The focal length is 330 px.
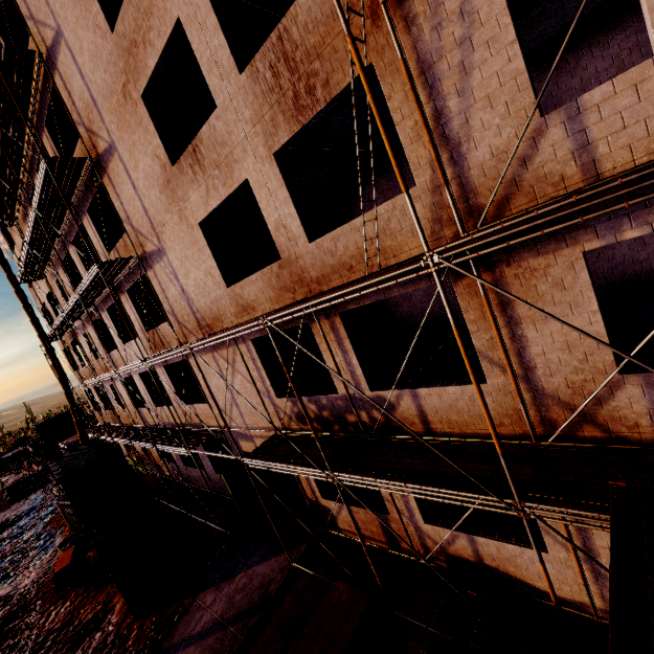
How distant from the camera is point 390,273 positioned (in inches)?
197

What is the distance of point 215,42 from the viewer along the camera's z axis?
24.9 ft

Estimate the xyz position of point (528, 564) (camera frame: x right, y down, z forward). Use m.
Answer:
(4.49, 5.29, 7.53)

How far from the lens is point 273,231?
8.60 metres

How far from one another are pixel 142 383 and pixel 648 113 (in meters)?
22.0

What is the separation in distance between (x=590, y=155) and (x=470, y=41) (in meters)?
2.37

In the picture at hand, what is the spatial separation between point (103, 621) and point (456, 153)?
19.2 metres

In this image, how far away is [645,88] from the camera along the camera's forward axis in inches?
158

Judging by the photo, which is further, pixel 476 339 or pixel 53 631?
pixel 53 631

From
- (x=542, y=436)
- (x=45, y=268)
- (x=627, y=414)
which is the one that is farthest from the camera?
(x=45, y=268)

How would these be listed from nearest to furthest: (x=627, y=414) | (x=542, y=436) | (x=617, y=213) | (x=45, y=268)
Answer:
(x=617, y=213), (x=627, y=414), (x=542, y=436), (x=45, y=268)

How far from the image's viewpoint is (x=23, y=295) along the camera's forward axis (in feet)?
67.9

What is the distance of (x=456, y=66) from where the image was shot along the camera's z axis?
504 centimetres

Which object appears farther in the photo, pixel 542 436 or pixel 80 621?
pixel 80 621

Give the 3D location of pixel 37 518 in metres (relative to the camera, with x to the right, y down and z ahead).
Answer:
(-22.95, 15.15, 26.40)

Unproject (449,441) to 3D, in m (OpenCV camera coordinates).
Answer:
(2.77, 2.58, 7.63)

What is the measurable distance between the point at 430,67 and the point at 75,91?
44.7 ft

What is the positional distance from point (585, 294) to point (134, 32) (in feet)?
41.3

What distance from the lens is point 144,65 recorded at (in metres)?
9.31

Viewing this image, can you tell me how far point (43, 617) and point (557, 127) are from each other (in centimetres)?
2376

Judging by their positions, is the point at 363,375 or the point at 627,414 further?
the point at 363,375

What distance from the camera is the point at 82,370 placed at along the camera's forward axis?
27867mm

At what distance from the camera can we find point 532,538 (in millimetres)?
5173
